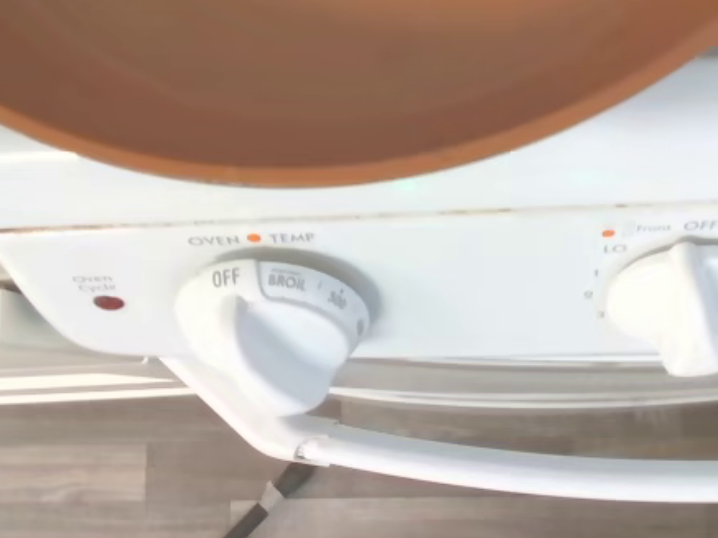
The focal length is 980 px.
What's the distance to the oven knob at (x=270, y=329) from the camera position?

Approx. 30.1 cm.

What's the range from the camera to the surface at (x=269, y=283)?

Approx. 29.5 cm.

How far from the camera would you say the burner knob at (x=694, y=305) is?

Approx. 28.2 cm.

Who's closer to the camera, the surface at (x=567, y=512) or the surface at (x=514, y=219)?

The surface at (x=514, y=219).

